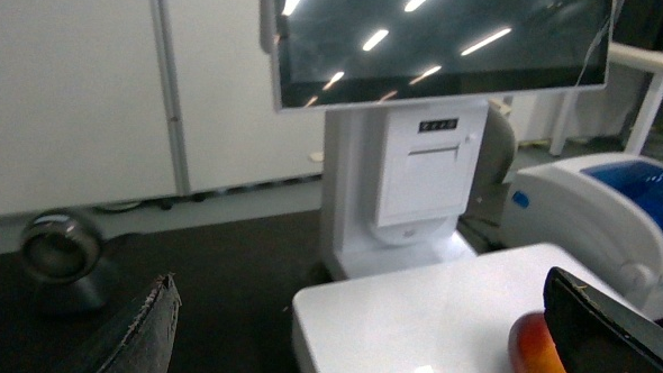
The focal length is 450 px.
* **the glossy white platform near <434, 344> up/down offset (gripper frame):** Down: 0.284 m.
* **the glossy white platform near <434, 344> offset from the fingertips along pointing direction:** 0.222 m.
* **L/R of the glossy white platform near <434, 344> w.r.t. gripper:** Right.
